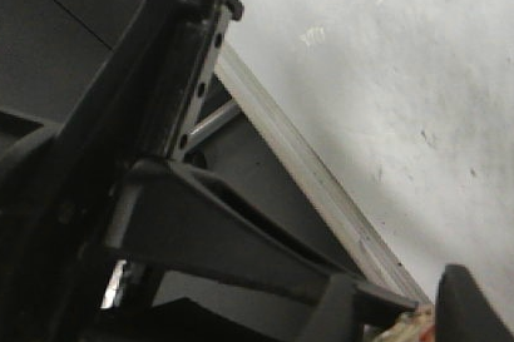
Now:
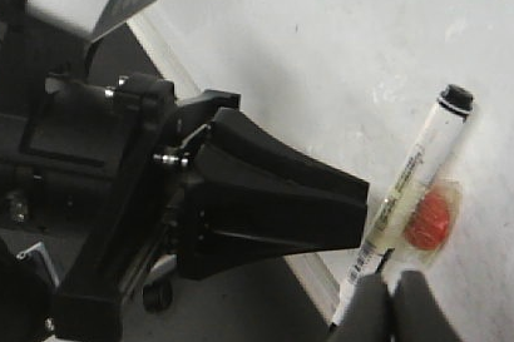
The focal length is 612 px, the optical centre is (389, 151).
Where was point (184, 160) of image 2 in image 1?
moved
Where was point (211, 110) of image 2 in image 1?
moved
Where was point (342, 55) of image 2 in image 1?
out of view
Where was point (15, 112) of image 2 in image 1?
moved
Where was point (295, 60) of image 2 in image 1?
out of view
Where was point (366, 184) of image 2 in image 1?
moved
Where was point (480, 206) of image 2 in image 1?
out of view
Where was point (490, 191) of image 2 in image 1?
out of view
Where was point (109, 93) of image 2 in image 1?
moved
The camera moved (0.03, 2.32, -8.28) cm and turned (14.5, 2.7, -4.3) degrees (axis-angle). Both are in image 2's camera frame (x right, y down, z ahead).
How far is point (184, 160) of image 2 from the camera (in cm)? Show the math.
Match in image 1: it moved, so can't triangulate
Estimated depth ≈ 22.8 cm
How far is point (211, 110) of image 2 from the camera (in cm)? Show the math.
Match in image 1: it moved, so can't triangulate
Estimated depth ≈ 26.8 cm
